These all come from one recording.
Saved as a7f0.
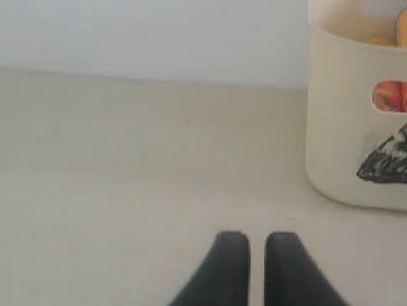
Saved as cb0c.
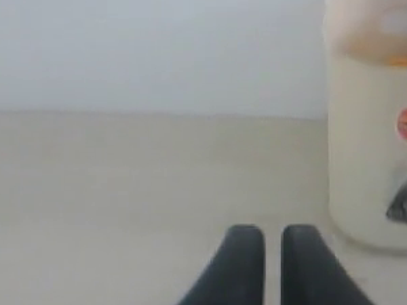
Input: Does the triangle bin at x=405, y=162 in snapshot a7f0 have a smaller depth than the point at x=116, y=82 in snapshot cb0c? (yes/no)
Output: yes
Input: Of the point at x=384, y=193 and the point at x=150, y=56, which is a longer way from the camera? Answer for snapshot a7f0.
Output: the point at x=150, y=56
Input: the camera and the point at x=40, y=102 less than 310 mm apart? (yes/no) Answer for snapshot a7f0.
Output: no
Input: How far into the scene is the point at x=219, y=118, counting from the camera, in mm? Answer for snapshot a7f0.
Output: about 630 mm
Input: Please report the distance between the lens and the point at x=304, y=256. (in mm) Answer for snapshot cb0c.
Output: about 99 mm
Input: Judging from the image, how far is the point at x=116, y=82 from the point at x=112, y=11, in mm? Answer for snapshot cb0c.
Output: about 76 mm
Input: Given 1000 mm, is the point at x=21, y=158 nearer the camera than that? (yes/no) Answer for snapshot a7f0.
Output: yes
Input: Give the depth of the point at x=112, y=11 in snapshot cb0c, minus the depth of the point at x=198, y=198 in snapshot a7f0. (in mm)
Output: 173 mm
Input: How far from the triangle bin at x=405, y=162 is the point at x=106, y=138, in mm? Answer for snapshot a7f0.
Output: about 284 mm
